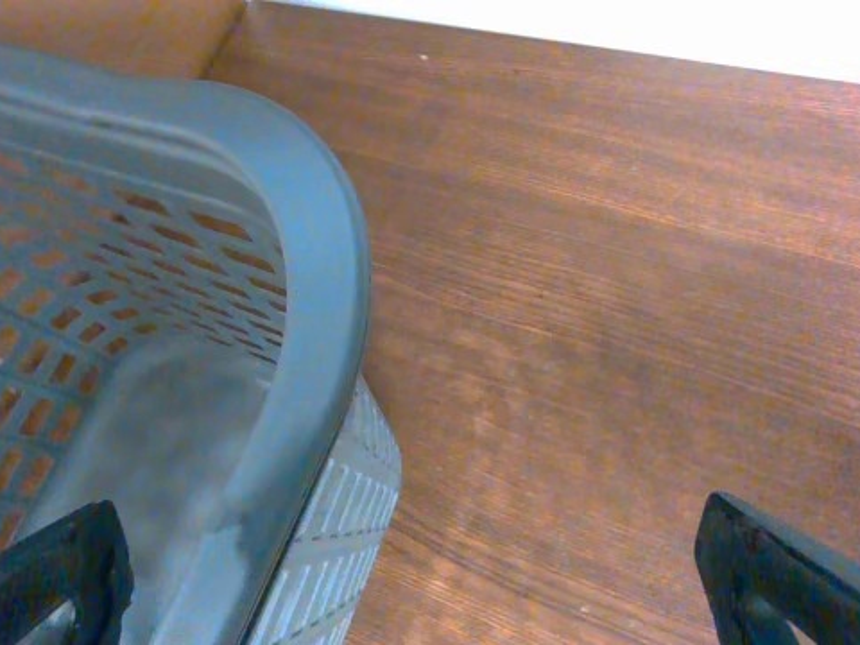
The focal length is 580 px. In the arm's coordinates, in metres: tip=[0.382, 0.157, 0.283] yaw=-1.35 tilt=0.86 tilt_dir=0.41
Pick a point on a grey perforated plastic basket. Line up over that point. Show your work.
Grey perforated plastic basket: pixel (94, 212)
Spot straight below the gripper: (513, 553)
Error right in the picture ≈ -0.155 m
Error up in the picture ≈ 0.129 m
Picture right, in the arm's axes = (cos(yaw), sin(yaw)) = (cos(-1.35), sin(-1.35)) = (0.219, -0.976)
Picture up, in the arm's axes = (-sin(yaw), cos(yaw)) = (0.976, 0.219)
Move = error right × picture right + error up × picture up = -0.155 × (0.219, -0.976) + 0.129 × (0.976, 0.219) = (0.092, 0.180) m
New position = tip + move = (0.382, 0.157) + (0.092, 0.180) = (0.474, 0.337) m
Distance to move = √(0.092² + 0.180²) = 0.202 m
Already lined up (within 0.02 m)? 0.202 ≥ 0.02, so no
